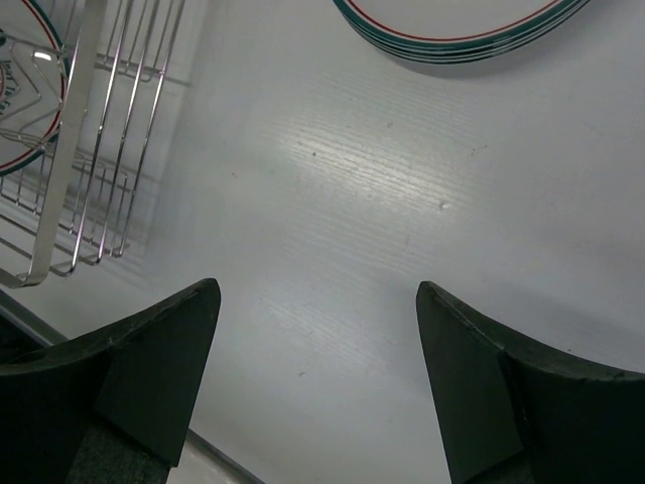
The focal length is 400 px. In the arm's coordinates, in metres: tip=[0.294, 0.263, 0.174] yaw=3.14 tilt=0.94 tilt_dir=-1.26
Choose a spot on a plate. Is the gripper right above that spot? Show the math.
Plate: pixel (34, 73)
Going straight down, the gripper lands at: (400, 272)
Error right in the image ~ -0.326 m
Error up in the image ~ 0.180 m
Image right, in the arm's axes = (cos(yaw), sin(yaw)) = (cos(3.14), sin(3.14)) = (-1.000, 0.002)
Image up, in the arm's axes = (-sin(yaw), cos(yaw)) = (-0.002, -1.000)
Move = error right * image right + error up * image up = -0.326 * (-1.000, 0.002) + 0.180 * (-0.002, -1.000) = (0.326, -0.181) m
Target = tip + move = (0.294, 0.263) + (0.326, -0.181) = (0.620, 0.082) m
Length of the move = sqrt(0.326**2 + (-0.181)**2) = 0.373 m
Lined up (within 0.02 m)? 0.373 >= 0.02, so no
